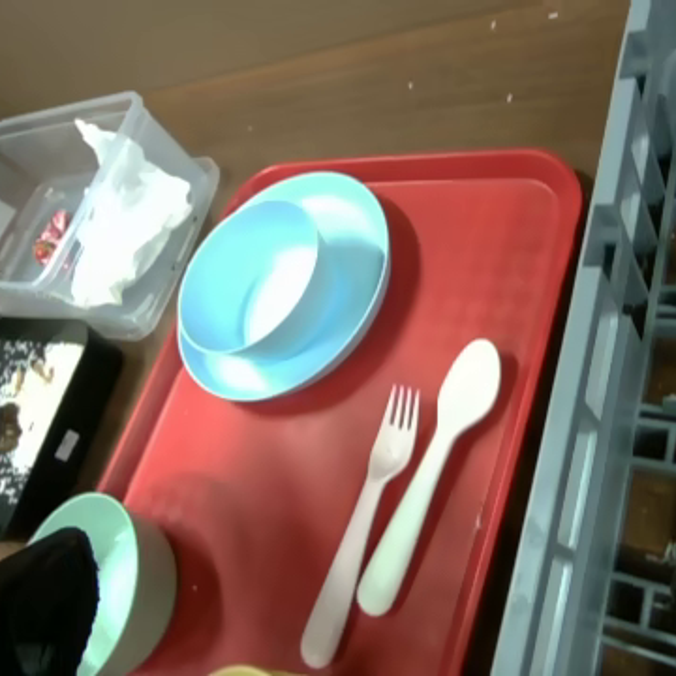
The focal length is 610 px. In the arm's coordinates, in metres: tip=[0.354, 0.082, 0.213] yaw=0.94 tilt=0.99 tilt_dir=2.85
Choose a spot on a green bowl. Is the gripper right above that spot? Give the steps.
Green bowl: pixel (132, 551)
Spot straight below the gripper: (592, 619)
Offset right in the picture ≈ -0.261 m
Offset up in the picture ≈ 0.040 m
Picture right, in the arm's axes = (cos(yaw), sin(yaw)) = (cos(0.94), sin(0.94)) = (0.590, 0.808)
Picture up, in the arm's axes = (-sin(yaw), cos(yaw)) = (-0.808, 0.590)
Move = offset right * picture right + offset up * picture up = -0.261 * (0.590, 0.808) + 0.040 * (-0.808, 0.590) = (-0.186, -0.187) m
Target = tip + move = (0.354, 0.082) + (-0.186, -0.187) = (0.168, -0.105) m
Distance to move = sqrt((-0.186)^2 + (-0.187)^2) = 0.264 m
Lined up (within 0.02 m)? 0.264 >= 0.02, so no
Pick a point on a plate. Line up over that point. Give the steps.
Plate: pixel (239, 378)
Spot straight below the gripper: (592, 619)
Offset right in the picture ≈ -0.224 m
Offset up in the picture ≈ 0.159 m
Picture right, in the arm's axes = (cos(yaw), sin(yaw)) = (cos(0.94), sin(0.94)) = (0.590, 0.808)
Picture up, in the arm's axes = (-sin(yaw), cos(yaw)) = (-0.808, 0.590)
Move = offset right * picture right + offset up * picture up = -0.224 * (0.590, 0.808) + 0.159 * (-0.808, 0.590) = (-0.261, -0.087) m
Target = tip + move = (0.354, 0.082) + (-0.261, -0.087) = (0.093, -0.005) m
Distance to move = sqrt((-0.261)^2 + (-0.087)^2) = 0.275 m
Lined up before moving (within 0.02 m)? 0.275 >= 0.02, so no
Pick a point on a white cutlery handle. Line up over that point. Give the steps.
White cutlery handle: pixel (382, 581)
Spot straight below the gripper: (592, 619)
Offset right in the picture ≈ -0.108 m
Offset up in the picture ≈ 0.021 m
Picture right, in the arm's axes = (cos(yaw), sin(yaw)) = (cos(0.94), sin(0.94)) = (0.590, 0.808)
Picture up, in the arm's axes = (-sin(yaw), cos(yaw)) = (-0.808, 0.590)
Move = offset right * picture right + offset up * picture up = -0.108 * (0.590, 0.808) + 0.021 * (-0.808, 0.590) = (-0.081, -0.075) m
Target = tip + move = (0.354, 0.082) + (-0.081, -0.075) = (0.273, 0.007) m
Distance to move = sqrt((-0.081)^2 + (-0.075)^2) = 0.110 m
Lined up before moving (within 0.02 m)? 0.110 >= 0.02, so no
